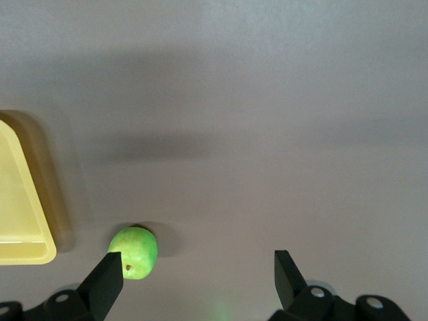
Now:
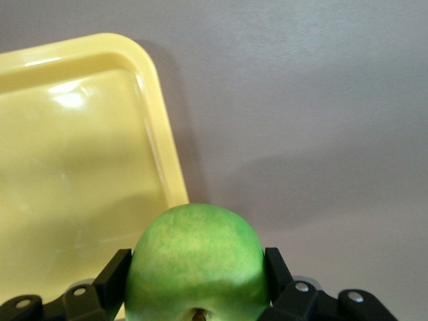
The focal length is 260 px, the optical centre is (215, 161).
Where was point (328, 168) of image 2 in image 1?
[141, 204]
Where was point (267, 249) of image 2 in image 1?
on the gripper
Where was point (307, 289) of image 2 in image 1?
on the gripper
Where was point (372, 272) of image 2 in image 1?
[173, 265]
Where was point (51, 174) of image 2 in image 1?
out of view
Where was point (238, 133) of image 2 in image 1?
[83, 174]
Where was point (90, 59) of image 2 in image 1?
out of view
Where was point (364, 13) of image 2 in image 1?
[163, 123]
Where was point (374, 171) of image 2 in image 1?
[172, 211]
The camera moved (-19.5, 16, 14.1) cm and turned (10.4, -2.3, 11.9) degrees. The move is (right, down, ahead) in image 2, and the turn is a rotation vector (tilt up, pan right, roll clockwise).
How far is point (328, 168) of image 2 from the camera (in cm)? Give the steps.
Match in image 1: (141, 204)
Lens distortion: small
Corrected for the turn = (141, 204) rotated by (-10.4, 2.3, -11.9) degrees = (164, 268)
Disparity in x = 164 - 328 = -164 px
Pixels from centre = 164 - 215 = -51 px
Depth = (focal length × move right - pixels from centre × move ahead) / disparity = (260 × (-19.5) - (-51) × 14.1) / (-164) = (-5070 - (-719.1)) / (-164) = -4350.9 / (-164) = 26.5 cm
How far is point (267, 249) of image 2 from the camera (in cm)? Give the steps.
Match in image 1: it moves with the camera, so can't triangulate
Depth ≈ 14.5 cm
